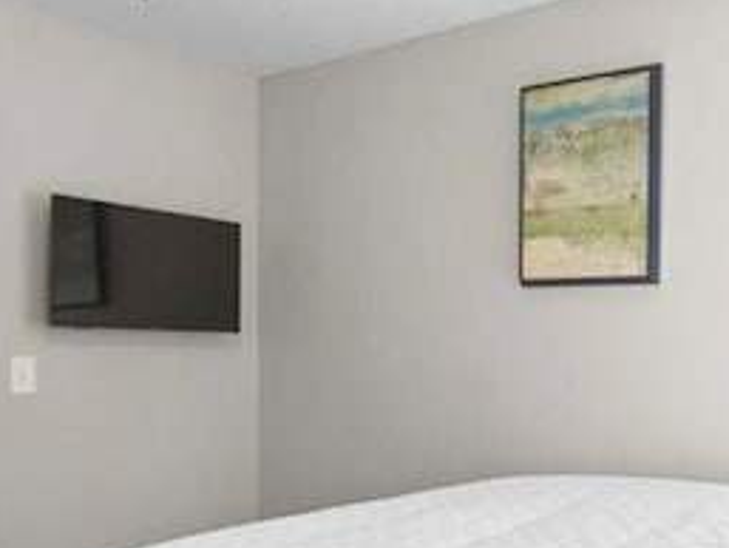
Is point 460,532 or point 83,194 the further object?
point 83,194

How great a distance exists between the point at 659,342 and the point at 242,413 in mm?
1844

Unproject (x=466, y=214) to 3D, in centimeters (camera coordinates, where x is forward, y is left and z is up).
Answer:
(356, -37, 20)

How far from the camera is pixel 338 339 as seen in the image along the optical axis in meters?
3.94

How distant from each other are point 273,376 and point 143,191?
86 centimetres

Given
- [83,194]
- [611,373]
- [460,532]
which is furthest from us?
[83,194]

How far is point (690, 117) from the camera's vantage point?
2.97m

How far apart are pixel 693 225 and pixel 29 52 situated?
223 centimetres

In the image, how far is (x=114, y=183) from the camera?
3.83 m

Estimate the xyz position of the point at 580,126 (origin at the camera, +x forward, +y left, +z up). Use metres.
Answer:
(3.22, -0.69, 0.47)

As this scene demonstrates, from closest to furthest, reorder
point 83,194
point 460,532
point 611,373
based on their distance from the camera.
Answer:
point 460,532 < point 611,373 < point 83,194

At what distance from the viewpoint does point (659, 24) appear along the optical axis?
307 centimetres

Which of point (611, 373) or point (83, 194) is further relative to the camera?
point (83, 194)

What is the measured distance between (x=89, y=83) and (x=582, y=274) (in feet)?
6.04

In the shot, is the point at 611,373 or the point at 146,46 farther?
the point at 146,46

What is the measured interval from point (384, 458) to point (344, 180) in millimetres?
1068

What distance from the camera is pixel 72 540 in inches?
142

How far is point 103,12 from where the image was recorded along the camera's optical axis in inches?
144

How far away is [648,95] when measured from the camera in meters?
3.05

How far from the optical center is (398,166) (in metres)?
3.80

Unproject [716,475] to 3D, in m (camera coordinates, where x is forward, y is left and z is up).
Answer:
(2.83, -1.04, -0.59)

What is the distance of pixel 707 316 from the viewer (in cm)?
288

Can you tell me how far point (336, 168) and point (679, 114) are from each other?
1457 millimetres
